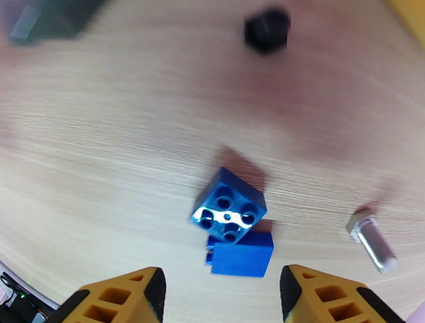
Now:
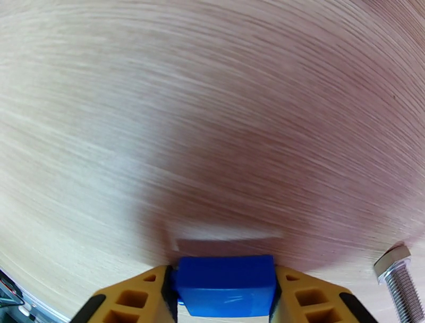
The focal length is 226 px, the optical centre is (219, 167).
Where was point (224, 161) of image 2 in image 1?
[224, 168]
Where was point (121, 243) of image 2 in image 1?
[172, 230]
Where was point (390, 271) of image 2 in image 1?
[359, 228]
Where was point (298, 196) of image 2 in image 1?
[267, 181]
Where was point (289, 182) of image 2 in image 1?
[259, 174]
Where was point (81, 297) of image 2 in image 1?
hidden
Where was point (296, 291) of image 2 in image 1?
on the gripper
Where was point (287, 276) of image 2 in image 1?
on the gripper
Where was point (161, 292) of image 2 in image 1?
on the gripper
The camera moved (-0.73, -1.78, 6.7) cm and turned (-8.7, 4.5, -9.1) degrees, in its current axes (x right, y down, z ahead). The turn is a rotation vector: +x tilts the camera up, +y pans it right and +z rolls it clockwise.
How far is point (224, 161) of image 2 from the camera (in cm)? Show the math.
Same point in image 1: (224, 168)
Lens distortion: small
Corrected for the turn = (224, 168) rotated by (8.7, -4.5, 9.1) degrees = (209, 133)
Disparity in y = 133 − 161 = -28 px
Pixels from centre = 133 − 167 = -34 px
Depth = (focal length × move down − pixels from centre × move ahead) / disparity = (226 × (-1.78) − (-34) × 6.7) / (-28) = (-402.28 − (-227.8)) / (-28) = -174.48 / (-28) = 6.2 cm
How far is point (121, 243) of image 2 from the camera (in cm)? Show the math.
Same point in image 1: (172, 230)
Lens distortion: too large to triangulate
Estimated depth ≈ 8.6 cm
